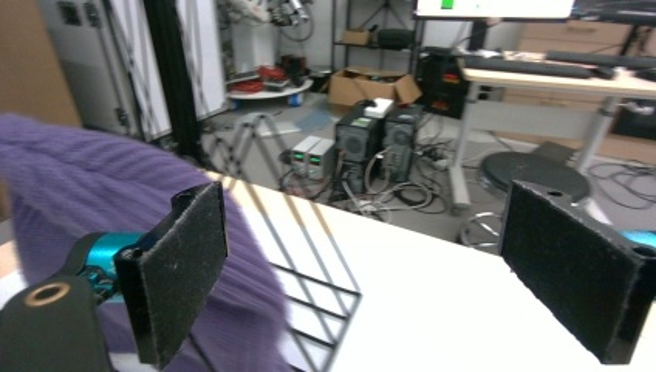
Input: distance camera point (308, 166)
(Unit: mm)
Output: 1805 millimeters
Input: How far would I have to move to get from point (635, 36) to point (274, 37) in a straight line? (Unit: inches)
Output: 99.6 inches
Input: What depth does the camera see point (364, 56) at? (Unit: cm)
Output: 318.7 centimeters
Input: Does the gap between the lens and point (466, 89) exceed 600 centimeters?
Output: nope
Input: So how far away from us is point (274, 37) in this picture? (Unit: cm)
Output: 306.1 centimeters
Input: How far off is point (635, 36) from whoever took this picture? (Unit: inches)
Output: 56.5 inches
